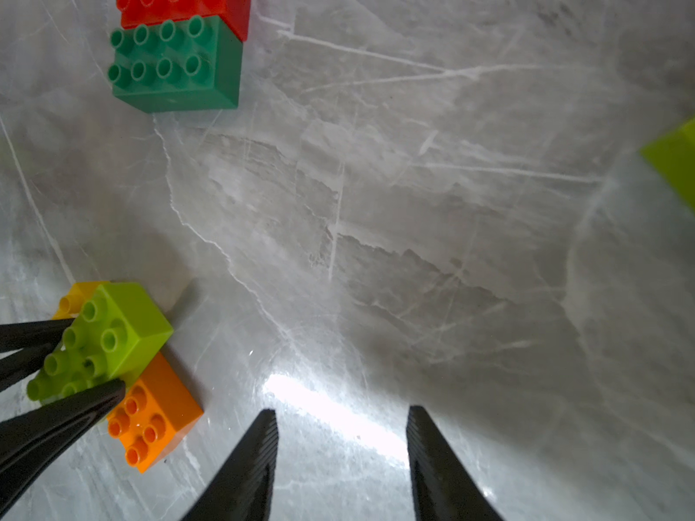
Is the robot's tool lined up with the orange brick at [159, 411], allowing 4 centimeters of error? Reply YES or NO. NO
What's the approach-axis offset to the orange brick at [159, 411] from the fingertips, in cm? The orange brick at [159, 411] is 3.4 centimeters ahead.
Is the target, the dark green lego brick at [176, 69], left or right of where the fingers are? It's left for the dark green lego brick at [176, 69].
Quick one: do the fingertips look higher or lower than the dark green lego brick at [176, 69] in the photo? The fingertips are lower in the photo.
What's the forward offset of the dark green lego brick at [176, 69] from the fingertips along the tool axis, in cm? Close to 9.9 centimeters.
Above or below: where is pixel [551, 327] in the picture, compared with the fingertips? In the picture, pixel [551, 327] is above the fingertips.
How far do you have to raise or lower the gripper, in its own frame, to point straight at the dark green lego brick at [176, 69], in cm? The gripper's vertical error to the dark green lego brick at [176, 69], expressed in its own frame, is 10.1 centimeters up.
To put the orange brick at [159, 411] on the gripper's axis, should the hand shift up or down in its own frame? To aim directly at the orange brick at [159, 411], the end effector must shift, in its own frame, down.
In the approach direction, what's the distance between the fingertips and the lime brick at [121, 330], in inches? 1.4 inches along the approach axis.
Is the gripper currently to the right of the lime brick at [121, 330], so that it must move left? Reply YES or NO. YES
